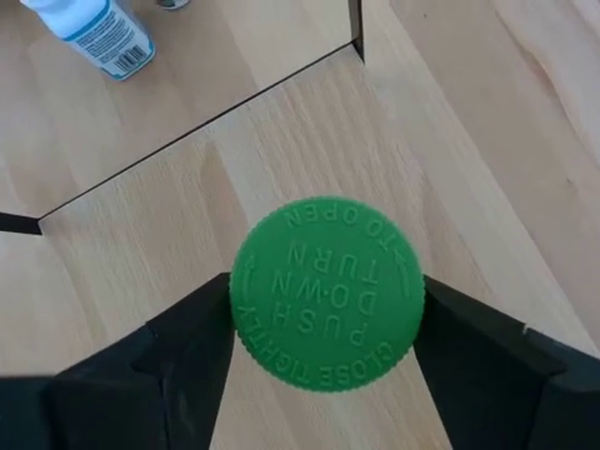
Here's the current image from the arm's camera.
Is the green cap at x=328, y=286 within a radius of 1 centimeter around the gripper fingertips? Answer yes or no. no
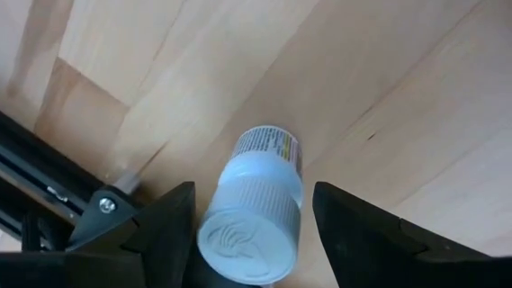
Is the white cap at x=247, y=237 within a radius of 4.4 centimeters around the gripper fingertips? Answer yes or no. yes
